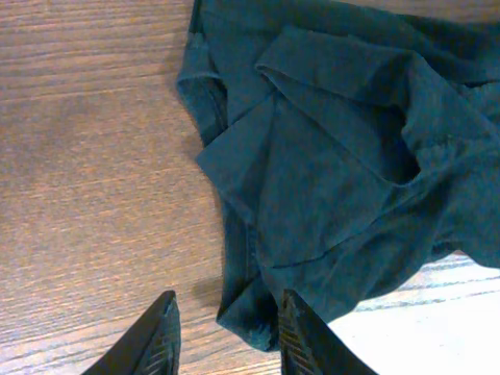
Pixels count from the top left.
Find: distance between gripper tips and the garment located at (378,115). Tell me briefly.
It's 16.0 centimeters.
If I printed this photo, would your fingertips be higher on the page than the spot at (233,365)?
Yes.
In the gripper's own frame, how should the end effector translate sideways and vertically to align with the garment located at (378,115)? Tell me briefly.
You'd move 8.9 centimeters to the right and 2.3 centimeters up.
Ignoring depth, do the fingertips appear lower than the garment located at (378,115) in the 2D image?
Yes.
